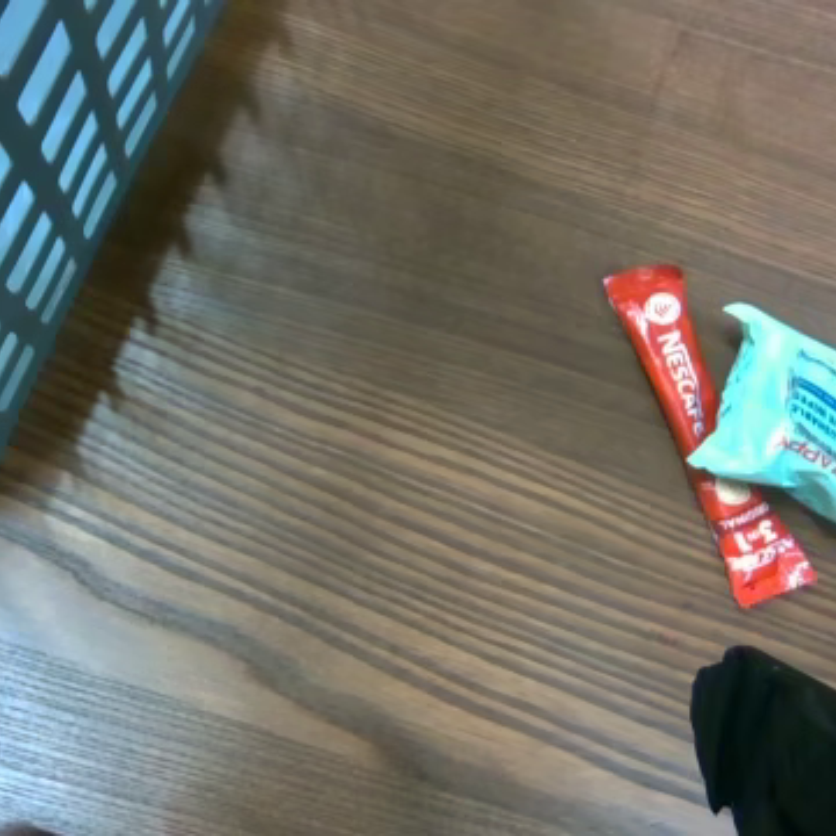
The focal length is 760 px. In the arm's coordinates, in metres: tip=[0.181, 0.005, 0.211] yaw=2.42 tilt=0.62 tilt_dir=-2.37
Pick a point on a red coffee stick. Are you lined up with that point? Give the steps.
Red coffee stick: pixel (762, 556)
Where the gripper would land if lowered straight down: (325, 584)
Error right in the picture ≈ 0.186 m
Error up in the picture ≈ 0.012 m
Picture right, in the arm's axes = (cos(yaw), sin(yaw)) = (cos(2.42), sin(2.42)) = (-0.751, 0.661)
Picture up, in the arm's axes = (-sin(yaw), cos(yaw)) = (-0.661, -0.751)
Move = error right * picture right + error up * picture up = 0.186 * (-0.751, 0.661) + 0.012 * (-0.661, -0.751) = (-0.148, 0.114) m
New position = tip + move = (0.181, 0.005) + (-0.148, 0.114) = (0.033, 0.119) m
Distance to move = sqrt((-0.148)^2 + 0.114^2) = 0.187 m
Lined up (within 0.02 m)? 0.187 >= 0.02, so no
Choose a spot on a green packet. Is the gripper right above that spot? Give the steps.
Green packet: pixel (830, 433)
Where the gripper would land if lowered straight down: (325, 584)
Error right in the picture ≈ 0.205 m
Error up in the picture ≈ 0.063 m
Picture right, in the arm's axes = (cos(yaw), sin(yaw)) = (cos(2.42), sin(2.42)) = (-0.751, 0.661)
Picture up, in the arm's axes = (-sin(yaw), cos(yaw)) = (-0.661, -0.751)
Move = error right * picture right + error up * picture up = 0.205 * (-0.751, 0.661) + 0.063 * (-0.661, -0.751) = (-0.196, 0.088) m
New position = tip + move = (0.181, 0.005) + (-0.196, 0.088) = (-0.015, 0.093) m
Distance to move = sqrt((-0.196)^2 + 0.088^2) = 0.215 m
Lined up (within 0.02 m)? 0.215 >= 0.02, so no
